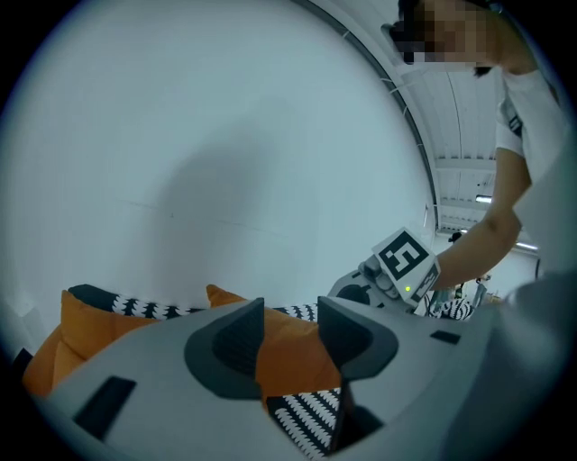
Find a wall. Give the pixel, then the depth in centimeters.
(225,135), 34.0 cm

